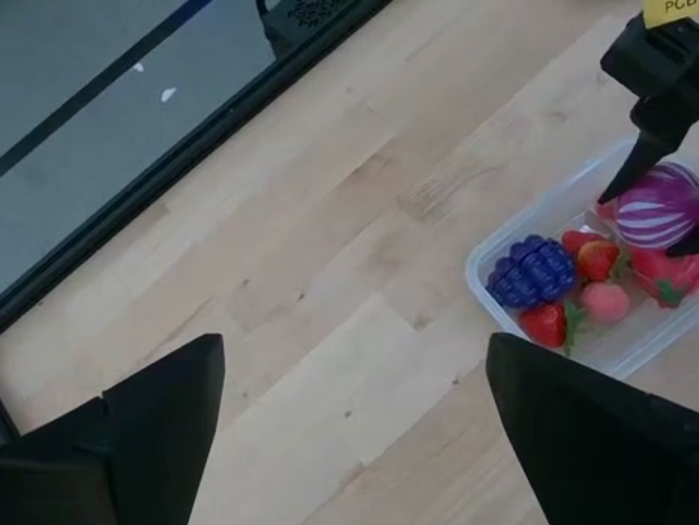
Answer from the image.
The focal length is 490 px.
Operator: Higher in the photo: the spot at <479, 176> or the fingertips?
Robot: The spot at <479, 176>
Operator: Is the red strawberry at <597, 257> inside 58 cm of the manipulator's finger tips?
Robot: Yep
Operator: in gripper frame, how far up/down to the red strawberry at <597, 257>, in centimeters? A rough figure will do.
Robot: Down: 5 cm
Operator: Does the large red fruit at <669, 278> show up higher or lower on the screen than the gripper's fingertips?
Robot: Higher
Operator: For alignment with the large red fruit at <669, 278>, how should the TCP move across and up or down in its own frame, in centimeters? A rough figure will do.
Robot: Right: 22 cm, then down: 6 cm
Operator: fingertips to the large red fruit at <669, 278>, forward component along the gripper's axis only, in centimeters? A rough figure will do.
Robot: 20 cm
